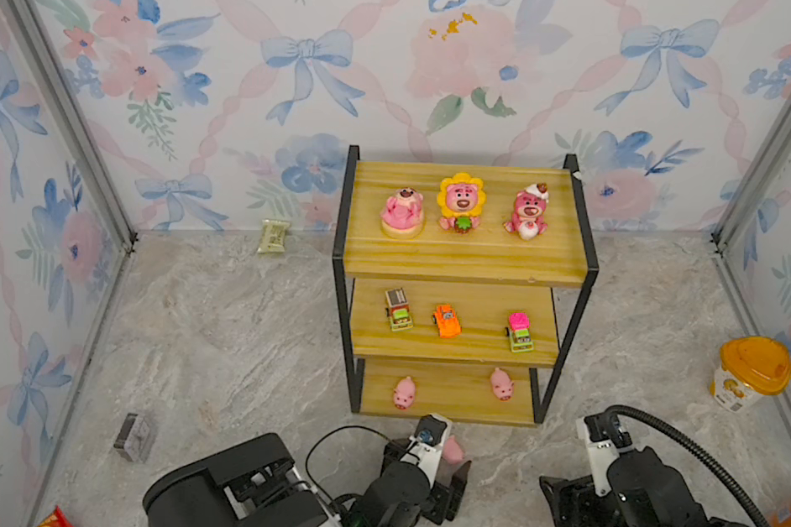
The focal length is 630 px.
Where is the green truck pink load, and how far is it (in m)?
(520, 330), 0.837 m
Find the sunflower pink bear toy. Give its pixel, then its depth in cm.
(461, 197), 72.2 cm
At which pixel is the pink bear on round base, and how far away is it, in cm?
(405, 216), 72.8 cm
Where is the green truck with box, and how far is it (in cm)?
(396, 301), 85.5 cm
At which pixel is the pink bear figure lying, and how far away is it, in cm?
(528, 212), 71.6 cm
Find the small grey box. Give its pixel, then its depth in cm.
(134, 438), 90.6 cm
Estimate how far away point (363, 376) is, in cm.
101.7
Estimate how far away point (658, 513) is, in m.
0.608
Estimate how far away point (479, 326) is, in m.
0.868
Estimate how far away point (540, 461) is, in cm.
93.9
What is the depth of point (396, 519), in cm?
71.1
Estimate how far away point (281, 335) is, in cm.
108.2
